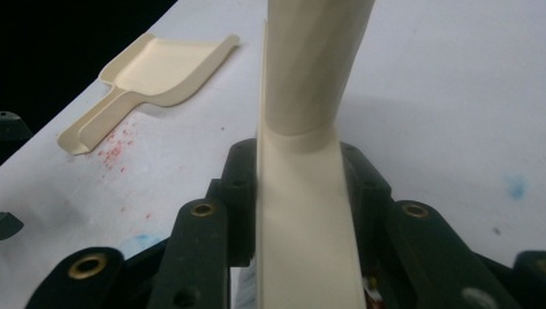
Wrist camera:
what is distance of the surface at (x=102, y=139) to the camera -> 290 mm.
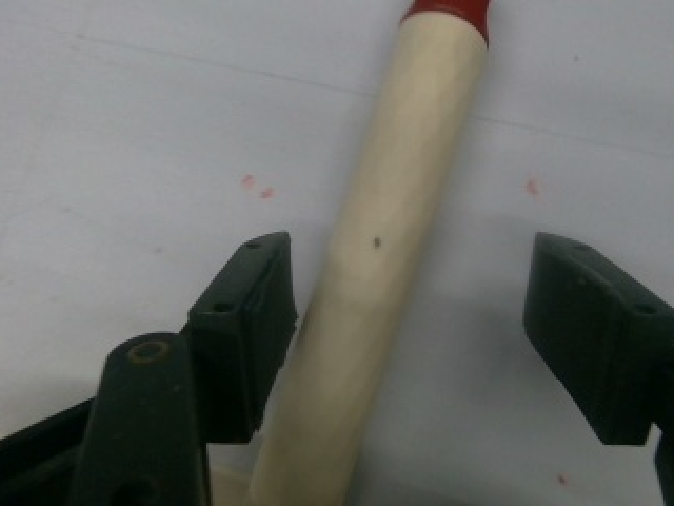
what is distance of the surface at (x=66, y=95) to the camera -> 136 mm.
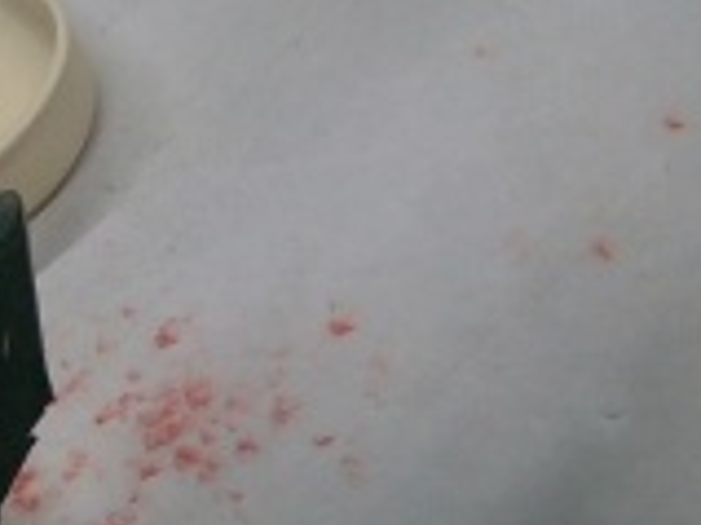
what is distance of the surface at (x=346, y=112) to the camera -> 191 mm.
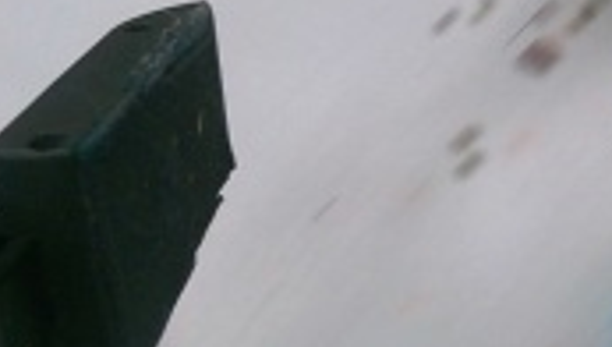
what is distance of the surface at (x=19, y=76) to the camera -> 331 mm.
